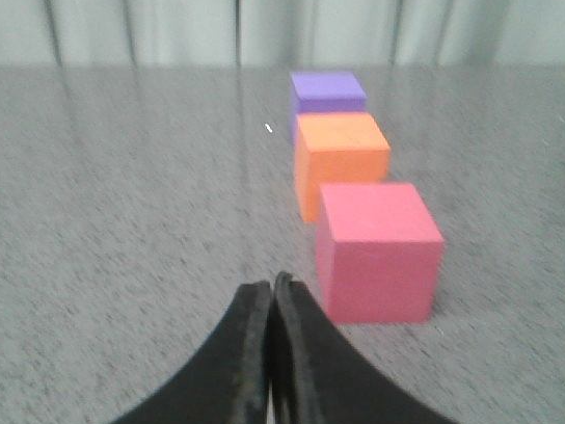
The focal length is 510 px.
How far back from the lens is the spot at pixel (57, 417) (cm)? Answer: About 24.9 centimeters from the camera.
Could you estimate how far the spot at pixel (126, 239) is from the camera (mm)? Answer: The depth is 368 millimeters.
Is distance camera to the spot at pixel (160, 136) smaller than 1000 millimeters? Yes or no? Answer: yes
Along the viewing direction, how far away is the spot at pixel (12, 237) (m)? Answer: I'd say 0.368 meters.
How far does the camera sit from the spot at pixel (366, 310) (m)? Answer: Roughly 0.301 meters from the viewpoint.
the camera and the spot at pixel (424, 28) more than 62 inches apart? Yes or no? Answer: no
